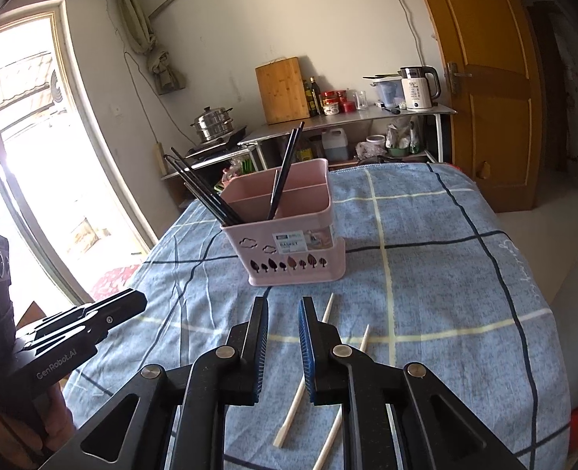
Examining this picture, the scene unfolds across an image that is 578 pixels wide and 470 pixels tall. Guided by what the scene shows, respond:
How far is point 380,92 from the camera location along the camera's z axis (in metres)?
1.190

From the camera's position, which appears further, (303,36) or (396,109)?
(303,36)

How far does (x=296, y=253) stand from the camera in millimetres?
318

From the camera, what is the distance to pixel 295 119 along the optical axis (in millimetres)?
1499

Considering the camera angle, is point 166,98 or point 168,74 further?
point 166,98

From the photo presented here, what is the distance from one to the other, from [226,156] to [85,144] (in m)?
0.957

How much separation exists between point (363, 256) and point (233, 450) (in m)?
0.306

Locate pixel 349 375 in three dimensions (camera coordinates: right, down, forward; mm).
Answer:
(19, 44, 65)

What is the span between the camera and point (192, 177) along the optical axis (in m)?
0.300

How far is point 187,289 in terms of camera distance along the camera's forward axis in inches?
15.58

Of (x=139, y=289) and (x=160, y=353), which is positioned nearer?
(x=160, y=353)

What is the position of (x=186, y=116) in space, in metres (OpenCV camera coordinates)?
(-0.823, -0.968, 1.678)

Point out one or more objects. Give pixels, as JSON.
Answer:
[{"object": "window", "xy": [26, 156]}]

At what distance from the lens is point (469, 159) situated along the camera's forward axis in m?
1.118

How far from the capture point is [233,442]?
0.175 m

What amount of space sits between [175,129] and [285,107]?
85.2cm

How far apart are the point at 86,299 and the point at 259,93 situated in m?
1.736

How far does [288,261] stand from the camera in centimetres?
32.9
